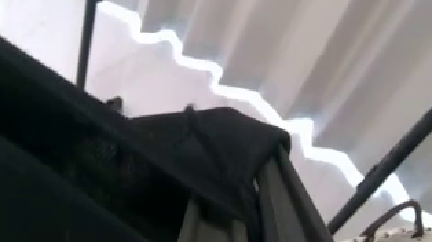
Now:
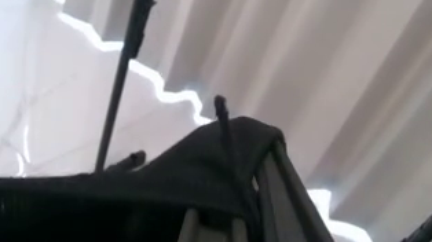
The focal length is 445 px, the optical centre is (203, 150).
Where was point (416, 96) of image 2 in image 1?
[390, 23]
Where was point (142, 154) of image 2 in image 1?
[119, 100]
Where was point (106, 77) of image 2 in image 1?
[80, 22]
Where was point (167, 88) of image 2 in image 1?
[143, 29]
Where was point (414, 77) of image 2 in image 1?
[388, 3]
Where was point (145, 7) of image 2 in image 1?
out of view
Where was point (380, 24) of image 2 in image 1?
out of view
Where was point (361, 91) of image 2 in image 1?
[336, 20]
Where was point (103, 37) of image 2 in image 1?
out of view
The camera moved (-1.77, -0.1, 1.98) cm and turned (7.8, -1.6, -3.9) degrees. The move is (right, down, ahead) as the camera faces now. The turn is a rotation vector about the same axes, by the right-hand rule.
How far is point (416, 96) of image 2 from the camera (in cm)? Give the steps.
Same point in image 1: (390, 23)
Lens distortion: small
With the camera's turn undone = (390, 23) rotated by (-7.8, 1.6, 3.9) degrees = (406, 98)
Parallax in x = 406 − 416 = -10 px
Pixels from centre = 406 − 203 = 203 px
Depth = (focal length × move right − pixels from centre × move ahead) / parallax = (445 × (-1.77) − 203 × 1.98) / (-10) = (-787.65 − 401.94) / (-10) = -1189.59 / (-10) = 119.0 cm
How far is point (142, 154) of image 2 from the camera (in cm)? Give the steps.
Same point in image 1: (119, 100)
Lens distortion: small
With the camera's turn undone = (119, 100) rotated by (-7.8, 1.6, 3.9) degrees = (134, 156)
Parallax in x = 134 − 142 = -8 px, too small to triangulate
Depth by eye ≈ 140.9 cm
